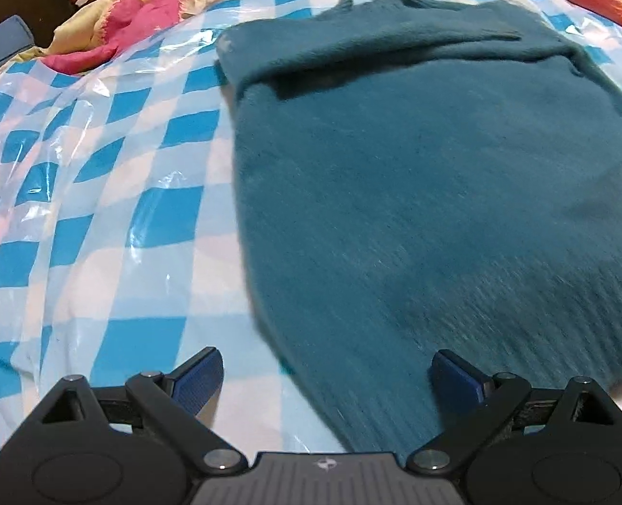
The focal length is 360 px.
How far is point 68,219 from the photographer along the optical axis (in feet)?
0.89

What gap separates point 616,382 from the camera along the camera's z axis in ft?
0.40

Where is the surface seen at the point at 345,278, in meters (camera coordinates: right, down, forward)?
(0.017, 0.013, 0.178)

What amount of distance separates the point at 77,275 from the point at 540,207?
1.031ft

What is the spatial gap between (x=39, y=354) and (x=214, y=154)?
0.21 m

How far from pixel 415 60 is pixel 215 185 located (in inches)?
9.00

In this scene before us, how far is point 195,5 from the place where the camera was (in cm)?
65.5

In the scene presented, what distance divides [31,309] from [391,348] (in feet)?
0.90

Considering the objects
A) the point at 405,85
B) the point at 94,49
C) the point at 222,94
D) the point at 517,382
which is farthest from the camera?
the point at 94,49

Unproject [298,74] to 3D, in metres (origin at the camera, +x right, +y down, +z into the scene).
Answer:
(-0.012, -0.163, 0.300)

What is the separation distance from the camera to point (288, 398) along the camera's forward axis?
155 mm

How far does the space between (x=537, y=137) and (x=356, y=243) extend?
178 mm

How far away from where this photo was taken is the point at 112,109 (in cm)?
38.5

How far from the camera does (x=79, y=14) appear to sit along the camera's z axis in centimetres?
53.9

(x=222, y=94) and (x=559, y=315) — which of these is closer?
(x=559, y=315)

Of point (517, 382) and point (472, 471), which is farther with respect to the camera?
point (517, 382)

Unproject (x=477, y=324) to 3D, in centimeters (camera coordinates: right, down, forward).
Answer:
(7.8, 3.3, 15.2)

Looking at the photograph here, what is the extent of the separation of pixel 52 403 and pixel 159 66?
0.47m

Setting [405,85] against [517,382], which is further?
[405,85]

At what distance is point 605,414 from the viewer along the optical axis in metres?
0.06

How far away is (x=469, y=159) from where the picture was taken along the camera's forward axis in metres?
0.22

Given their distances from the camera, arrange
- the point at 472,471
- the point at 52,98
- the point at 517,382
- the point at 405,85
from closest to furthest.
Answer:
1. the point at 472,471
2. the point at 517,382
3. the point at 405,85
4. the point at 52,98

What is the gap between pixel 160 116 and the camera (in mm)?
344
